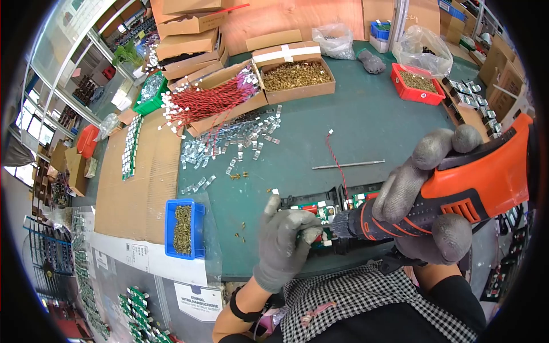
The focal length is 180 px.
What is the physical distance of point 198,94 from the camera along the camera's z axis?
427 mm

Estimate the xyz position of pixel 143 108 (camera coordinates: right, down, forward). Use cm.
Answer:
(-57.0, -24.7, 59.9)

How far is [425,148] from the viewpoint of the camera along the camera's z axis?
69mm

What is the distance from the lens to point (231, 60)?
65.8 cm

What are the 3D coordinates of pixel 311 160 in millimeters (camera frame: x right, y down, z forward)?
(96, -9, 414)

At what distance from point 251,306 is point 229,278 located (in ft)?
0.455

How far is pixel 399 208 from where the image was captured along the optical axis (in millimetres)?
92

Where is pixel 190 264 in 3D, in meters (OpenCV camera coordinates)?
(-0.212, 0.260, 0.370)

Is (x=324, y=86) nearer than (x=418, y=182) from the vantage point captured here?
No

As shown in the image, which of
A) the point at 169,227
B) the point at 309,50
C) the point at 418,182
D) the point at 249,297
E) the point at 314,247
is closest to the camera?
the point at 418,182

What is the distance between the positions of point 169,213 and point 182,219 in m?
0.039

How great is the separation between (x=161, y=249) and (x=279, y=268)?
0.395 metres

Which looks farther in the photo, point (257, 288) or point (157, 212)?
point (157, 212)

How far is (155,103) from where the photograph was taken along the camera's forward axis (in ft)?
1.908

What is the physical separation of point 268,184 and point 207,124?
0.713 feet

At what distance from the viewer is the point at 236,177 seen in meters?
0.438

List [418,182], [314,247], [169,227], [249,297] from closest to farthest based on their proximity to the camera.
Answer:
[418,182]
[249,297]
[314,247]
[169,227]

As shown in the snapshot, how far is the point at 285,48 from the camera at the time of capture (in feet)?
1.447

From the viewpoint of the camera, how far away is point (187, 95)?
0.420 m

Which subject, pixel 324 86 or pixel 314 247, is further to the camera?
pixel 324 86

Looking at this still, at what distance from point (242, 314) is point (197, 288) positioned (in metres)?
0.188

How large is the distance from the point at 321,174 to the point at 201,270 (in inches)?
15.14

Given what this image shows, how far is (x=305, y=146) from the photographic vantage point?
1.411 feet
